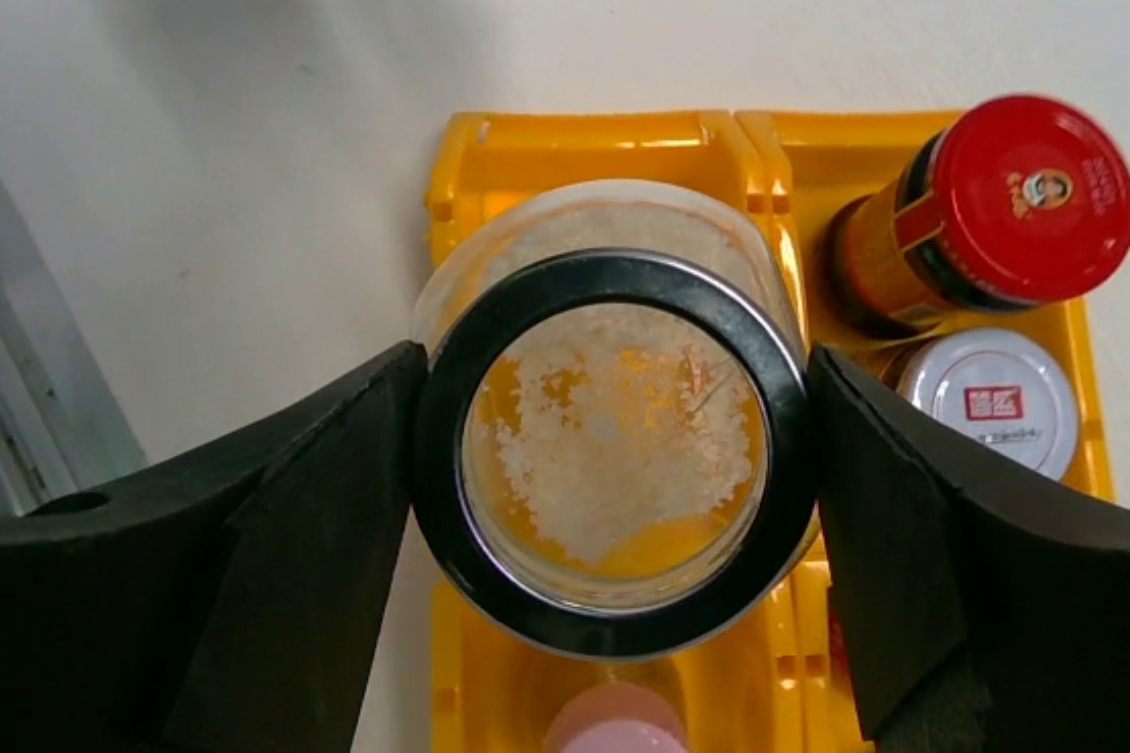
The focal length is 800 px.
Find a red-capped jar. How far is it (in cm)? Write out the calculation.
Position in the image: (1010, 212)
Endpoints: (952, 126), (1001, 312)
Apparent size = √((1001 − 952)² + (312 − 126)²) = 192 px
Actual size ≈ 6.1 cm
Distance from the camera = focal length × actual size ÷ apparent size = 800 × 6.1 ÷ 192 = 25.4 cm
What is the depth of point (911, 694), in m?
0.089
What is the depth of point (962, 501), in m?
0.077
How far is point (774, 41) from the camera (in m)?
0.389
